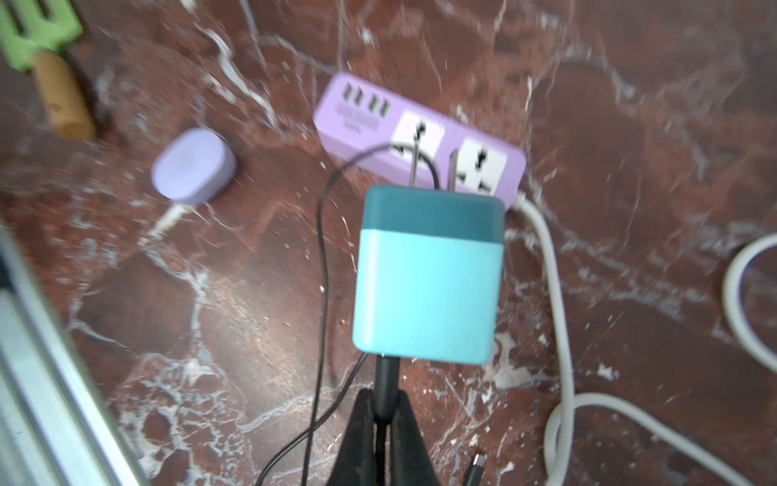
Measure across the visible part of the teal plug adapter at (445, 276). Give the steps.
Physical size ≈ 3.8 cm
Edges: (358, 267), (500, 282)
Apparent size = √((500 - 358)² + (282 - 267)²) = 143 px
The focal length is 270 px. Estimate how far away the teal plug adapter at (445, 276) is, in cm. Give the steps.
Distance = focal length × physical size / apparent size = 270 × 3.8 / 143 = 7.2 cm
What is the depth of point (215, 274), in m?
0.222
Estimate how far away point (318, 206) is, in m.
0.229
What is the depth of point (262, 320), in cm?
21.6
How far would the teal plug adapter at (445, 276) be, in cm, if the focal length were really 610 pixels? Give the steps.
Distance = focal length × physical size / apparent size = 610 × 3.8 / 143 = 16.2 cm
